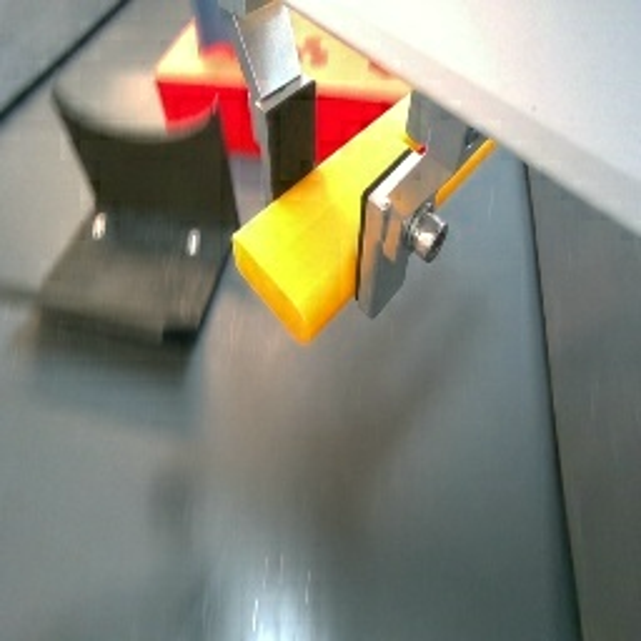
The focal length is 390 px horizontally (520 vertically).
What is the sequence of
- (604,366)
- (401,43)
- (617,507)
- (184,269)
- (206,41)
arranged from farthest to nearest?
(206,41)
(184,269)
(604,366)
(617,507)
(401,43)

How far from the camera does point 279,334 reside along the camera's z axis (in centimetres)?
24.5

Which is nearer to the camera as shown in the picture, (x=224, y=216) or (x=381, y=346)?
(x=381, y=346)

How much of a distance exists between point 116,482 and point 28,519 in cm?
4.3

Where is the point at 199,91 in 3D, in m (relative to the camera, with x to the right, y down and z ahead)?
(-0.093, -0.140, 0.316)

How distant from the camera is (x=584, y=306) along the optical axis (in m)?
0.212

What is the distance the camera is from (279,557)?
0.182 meters

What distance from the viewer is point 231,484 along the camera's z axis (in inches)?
7.87

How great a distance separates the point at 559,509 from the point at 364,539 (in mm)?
95

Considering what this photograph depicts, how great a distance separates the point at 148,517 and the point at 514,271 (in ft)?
0.812

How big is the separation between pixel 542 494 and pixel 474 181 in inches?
7.50

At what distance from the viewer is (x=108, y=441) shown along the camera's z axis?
215 mm

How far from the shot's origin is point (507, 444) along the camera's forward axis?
20.3 centimetres

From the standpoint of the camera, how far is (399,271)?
0.129 m

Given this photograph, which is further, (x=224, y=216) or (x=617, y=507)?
(x=224, y=216)

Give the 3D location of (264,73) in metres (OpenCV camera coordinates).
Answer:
(-0.016, -0.059, 0.124)

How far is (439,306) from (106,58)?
44.2 cm

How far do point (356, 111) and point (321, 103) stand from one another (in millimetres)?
27

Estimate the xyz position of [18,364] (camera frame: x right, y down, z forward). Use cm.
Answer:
(-18.5, 2.1, 24.4)

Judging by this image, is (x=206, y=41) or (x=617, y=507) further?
(x=206, y=41)

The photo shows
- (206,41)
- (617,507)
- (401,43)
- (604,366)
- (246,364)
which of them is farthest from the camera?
(206,41)

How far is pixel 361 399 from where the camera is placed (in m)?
0.220

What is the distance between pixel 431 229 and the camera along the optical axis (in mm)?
106
